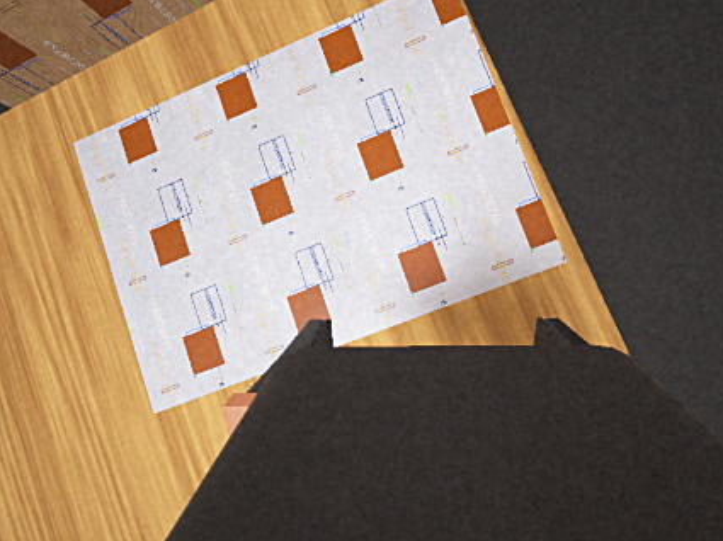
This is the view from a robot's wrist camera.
| lateral move to align with the sheet of paper at column 315, row 196 (inches; use signs: + is right) | -2.8 |
| the sheet of paper at column 315, row 196 approach depth from the jaw tips (inches) | 5.3 |
| up-down alignment to the sheet of paper at column 315, row 196, tool frame (inches; count up as positive) | 1.4 |
| the point at column 398, row 121 alignment move from the gripper axis (inches; use signs: + is right and up) | [-0.6, 3.3] |
